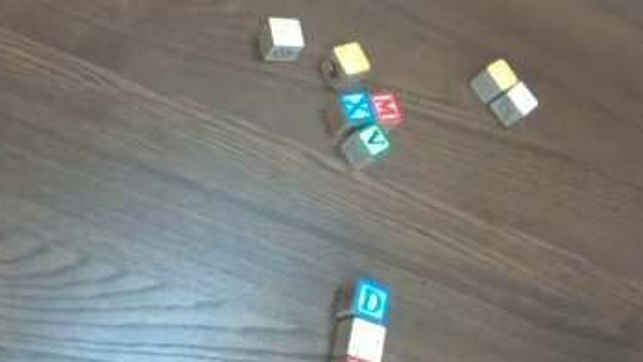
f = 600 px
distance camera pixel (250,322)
47.5 centimeters.
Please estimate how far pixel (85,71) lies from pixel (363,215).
27.5 centimeters.
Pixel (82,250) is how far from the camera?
43.5 centimeters.
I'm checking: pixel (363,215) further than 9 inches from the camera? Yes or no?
Yes.
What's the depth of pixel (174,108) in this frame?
51.2 centimeters.
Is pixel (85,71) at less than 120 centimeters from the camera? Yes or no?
Yes.
